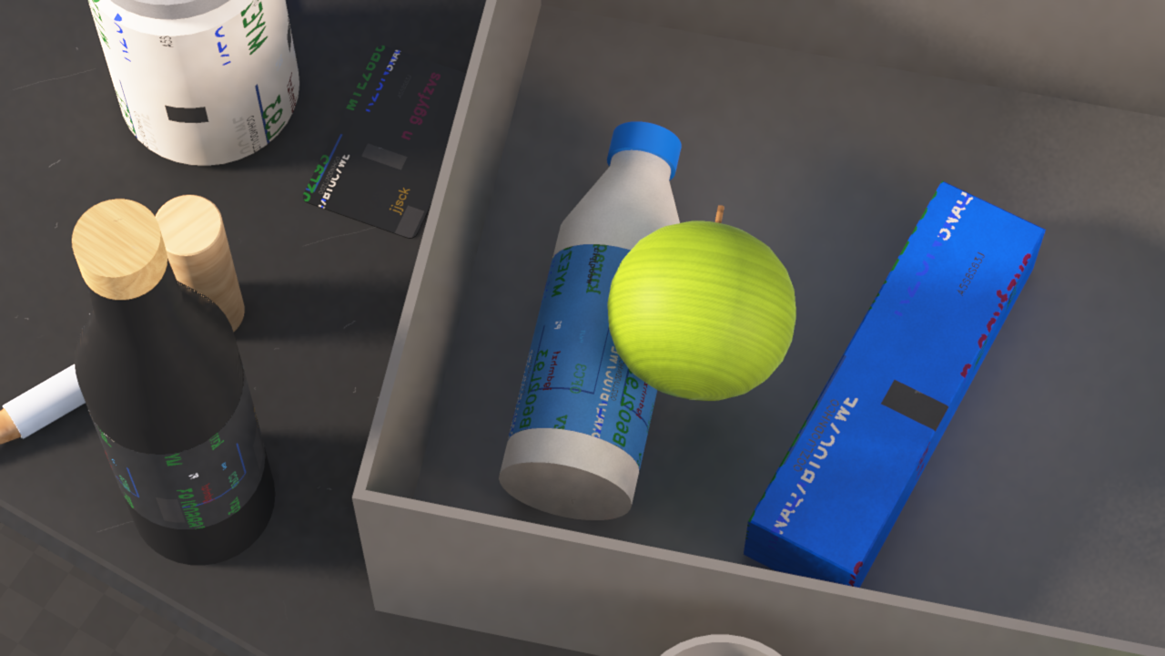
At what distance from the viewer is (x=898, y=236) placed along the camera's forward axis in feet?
3.877

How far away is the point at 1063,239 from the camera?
1181mm

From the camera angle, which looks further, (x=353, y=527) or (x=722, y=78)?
(x=722, y=78)

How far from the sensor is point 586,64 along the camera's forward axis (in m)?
1.220

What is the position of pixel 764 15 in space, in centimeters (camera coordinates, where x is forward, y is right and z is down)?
(120.3, 8.1, -13.8)

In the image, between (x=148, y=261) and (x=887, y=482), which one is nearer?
(x=148, y=261)

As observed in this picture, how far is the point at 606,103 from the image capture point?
3.974ft

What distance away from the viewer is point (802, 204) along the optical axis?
118.9 centimetres

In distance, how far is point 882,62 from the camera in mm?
1216

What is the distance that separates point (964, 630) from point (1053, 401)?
0.185m

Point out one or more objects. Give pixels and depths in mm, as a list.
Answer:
- card (390, 143): 1205 mm

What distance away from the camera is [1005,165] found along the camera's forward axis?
1197 millimetres

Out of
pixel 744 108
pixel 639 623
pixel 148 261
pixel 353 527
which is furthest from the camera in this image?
pixel 744 108

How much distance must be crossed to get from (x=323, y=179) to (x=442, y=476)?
0.499 ft

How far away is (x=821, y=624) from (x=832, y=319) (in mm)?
187

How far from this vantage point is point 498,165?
1194mm

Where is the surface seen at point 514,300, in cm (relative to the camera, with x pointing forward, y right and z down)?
(116.9, -2.9, -1.2)

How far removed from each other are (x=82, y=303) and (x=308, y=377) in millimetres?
105
